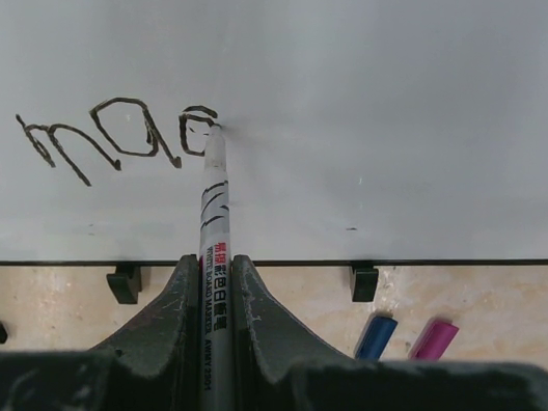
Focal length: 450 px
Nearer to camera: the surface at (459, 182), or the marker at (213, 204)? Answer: marker at (213, 204)
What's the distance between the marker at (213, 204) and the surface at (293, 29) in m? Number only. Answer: 0.065
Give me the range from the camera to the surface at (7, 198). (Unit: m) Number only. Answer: 0.227
